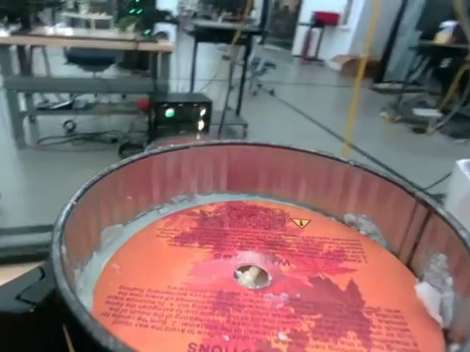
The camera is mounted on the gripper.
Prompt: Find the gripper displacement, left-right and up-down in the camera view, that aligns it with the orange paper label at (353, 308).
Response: Right: 2.9 cm / down: 0.2 cm

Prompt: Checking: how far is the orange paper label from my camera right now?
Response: 7.8 cm

